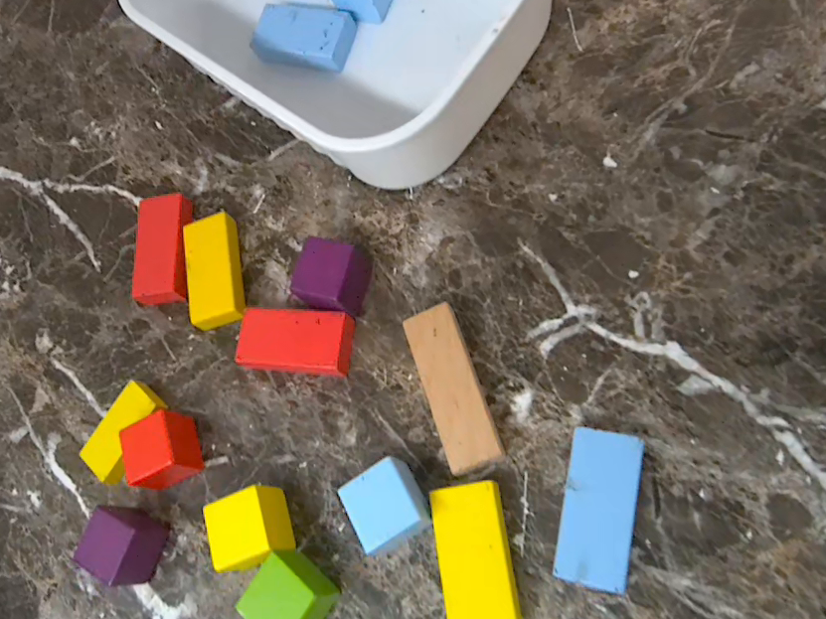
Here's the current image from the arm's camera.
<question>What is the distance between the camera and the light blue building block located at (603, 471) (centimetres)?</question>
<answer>It's about 28.4 centimetres away.</answer>
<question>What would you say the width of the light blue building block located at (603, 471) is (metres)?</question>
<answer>Maybe 0.028 metres.</answer>
